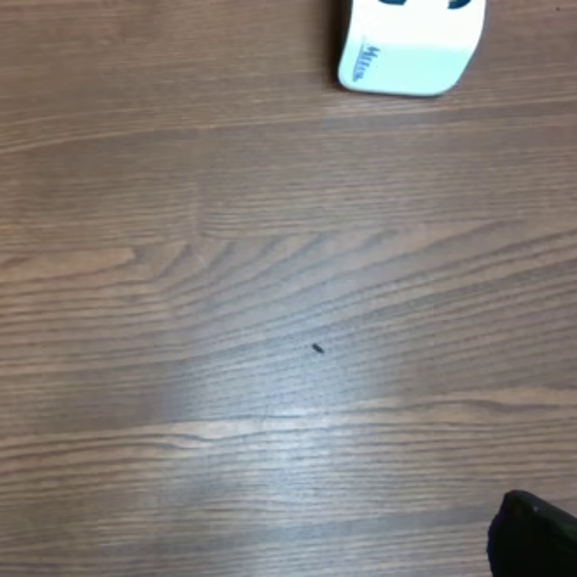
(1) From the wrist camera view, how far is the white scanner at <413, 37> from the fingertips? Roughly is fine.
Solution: Approximately 15 inches
